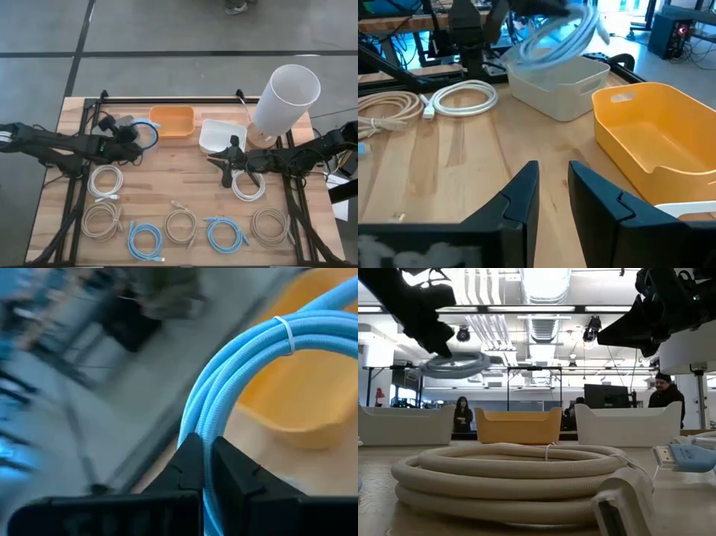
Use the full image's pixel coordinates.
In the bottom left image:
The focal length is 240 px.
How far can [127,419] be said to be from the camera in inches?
83.59

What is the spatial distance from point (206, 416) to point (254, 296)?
7.101 ft

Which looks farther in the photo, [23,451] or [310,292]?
[23,451]

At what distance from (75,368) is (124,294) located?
1.123 meters

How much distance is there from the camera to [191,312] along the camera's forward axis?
2485 mm

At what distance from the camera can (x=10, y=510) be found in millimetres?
2519

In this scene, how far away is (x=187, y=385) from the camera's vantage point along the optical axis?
74.18 inches

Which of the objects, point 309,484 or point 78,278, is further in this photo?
point 78,278

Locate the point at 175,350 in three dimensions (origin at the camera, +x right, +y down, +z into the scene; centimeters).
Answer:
(-3.0, -48.3, 226.6)

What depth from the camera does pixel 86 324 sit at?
8.027 feet

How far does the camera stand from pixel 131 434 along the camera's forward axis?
1.976 metres

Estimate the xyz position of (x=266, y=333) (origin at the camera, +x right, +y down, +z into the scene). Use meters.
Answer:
(0.038, -0.030, 0.103)

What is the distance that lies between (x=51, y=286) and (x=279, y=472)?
9.949 ft

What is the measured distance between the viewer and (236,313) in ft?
6.612

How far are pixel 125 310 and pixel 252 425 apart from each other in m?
2.343

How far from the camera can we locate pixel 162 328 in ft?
8.719

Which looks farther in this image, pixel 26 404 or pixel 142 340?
pixel 26 404
